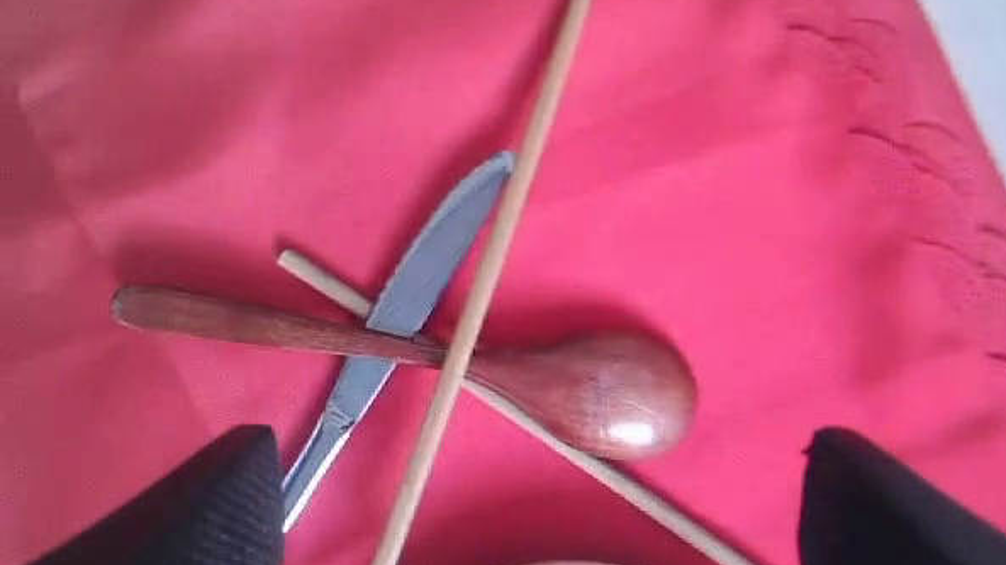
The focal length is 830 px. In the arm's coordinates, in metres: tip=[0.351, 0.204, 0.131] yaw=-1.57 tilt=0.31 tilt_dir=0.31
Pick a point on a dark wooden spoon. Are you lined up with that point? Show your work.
Dark wooden spoon: pixel (616, 394)
Spot straight below the gripper: (573, 331)
Gap right in the image: about 0.013 m
Gap up in the image: about -0.017 m
Image right, in the arm's axes = (cos(yaw), sin(yaw)) = (cos(-1.57), sin(-1.57)) = (0.001, -1.000)
Image up, in the arm's axes = (-sin(yaw), cos(yaw)) = (1.000, 0.001)
Move = gap right * image right + gap up * image up = 0.013 * (0.001, -1.000) + (-0.017) * (1.000, 0.001) = (-0.017, -0.013) m
Goal = tip + move = (0.351, 0.204) + (-0.017, -0.013) = (0.334, 0.191) m
Length of the move = sqrt((-0.017)^2 + (-0.013)^2) = 0.021 m
Lined up (within 0.02 m)? 0.021 >= 0.02, so no
